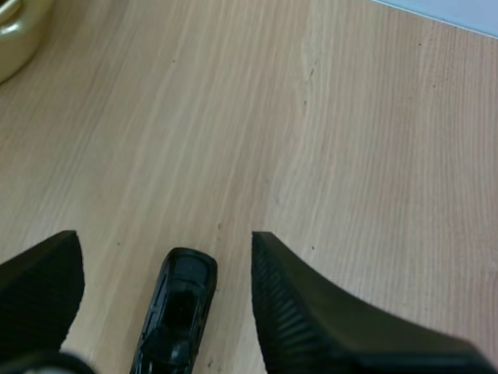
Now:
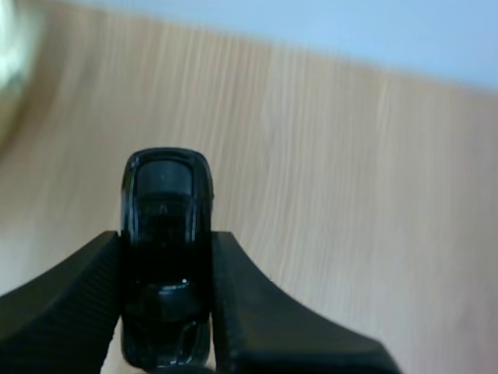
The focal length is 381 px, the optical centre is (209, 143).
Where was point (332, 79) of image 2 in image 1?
[375, 24]
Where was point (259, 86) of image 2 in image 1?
[300, 24]
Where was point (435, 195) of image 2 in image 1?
[477, 148]
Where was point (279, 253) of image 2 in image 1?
[313, 192]
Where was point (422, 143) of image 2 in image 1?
[465, 95]
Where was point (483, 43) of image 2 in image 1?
out of view
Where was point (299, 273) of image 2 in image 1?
[334, 214]
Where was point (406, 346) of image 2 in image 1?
[440, 295]
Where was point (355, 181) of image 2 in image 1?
[395, 127]
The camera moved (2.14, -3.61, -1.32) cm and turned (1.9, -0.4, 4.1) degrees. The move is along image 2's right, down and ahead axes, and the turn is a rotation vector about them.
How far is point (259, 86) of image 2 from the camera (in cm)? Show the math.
In image 1: (300, 24)
Lens distortion: small
Corrected for the turn = (300, 24) rotated by (-1.9, 0.4, -4.1) degrees = (294, 31)
Disparity in y = 31 − 86 = -55 px
Pixels from centre = 31 − 143 = -112 px
Depth = (focal length × move down − pixels from centre × move ahead) / disparity = (381 × (-3.61) − (-112) × (-1.32)) / (-55) = (-1375.41 − 147.84) / (-55) = -1523.25 / (-55) = 27.7 cm
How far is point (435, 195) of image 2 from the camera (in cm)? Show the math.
In image 1: (477, 148)
Lens distortion: small
Corrected for the turn = (477, 148) rotated by (-1.9, 0.4, -4.1) degrees = (481, 141)
Disparity in y = 141 − 195 = -54 px
Pixels from centre = 141 − 143 = -2 px
Depth = (focal length × move down − pixels from centre × move ahead) / disparity = (381 × (-3.61) − (-2) × (-1.32)) / (-54) = (-1375.41 − 2.64) / (-54) = -1378.05 / (-54) = 25.5 cm
